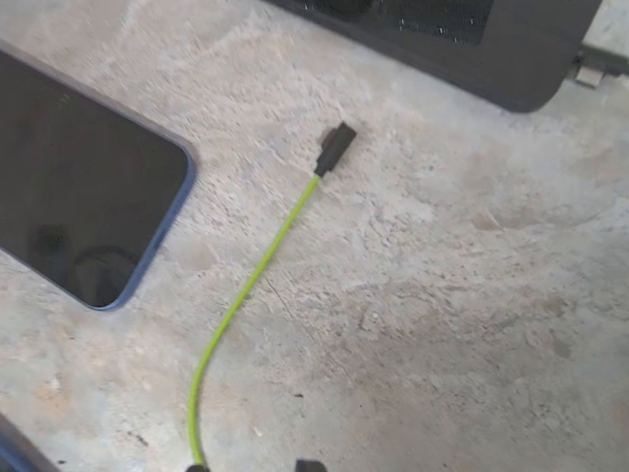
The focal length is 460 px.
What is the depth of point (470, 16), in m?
0.184
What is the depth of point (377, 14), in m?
0.191
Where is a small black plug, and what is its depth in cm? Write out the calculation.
Location: (338, 139)
Edge pixels: (315, 171), (349, 126)
Size in pixels = √((349 − 315)² + (171 − 126)²) = 56 px
True size ≈ 2.1 cm
Distance from the camera = focal length × true size ÷ size in pixels = 460 × 2.1 ÷ 56 = 17.2 cm
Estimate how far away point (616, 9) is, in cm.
18.2
